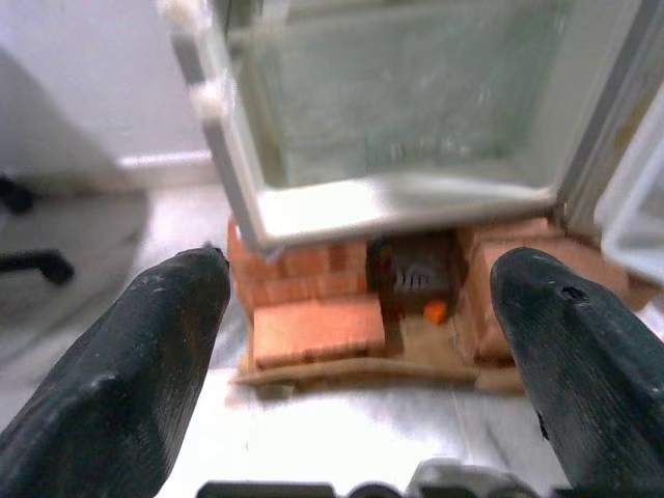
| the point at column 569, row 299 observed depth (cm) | 7.1 |
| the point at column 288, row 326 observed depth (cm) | 68.5 |
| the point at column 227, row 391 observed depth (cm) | 69.8 |
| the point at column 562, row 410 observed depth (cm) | 7.4 |
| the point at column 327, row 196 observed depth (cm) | 61.4 |
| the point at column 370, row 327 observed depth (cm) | 67.5 |
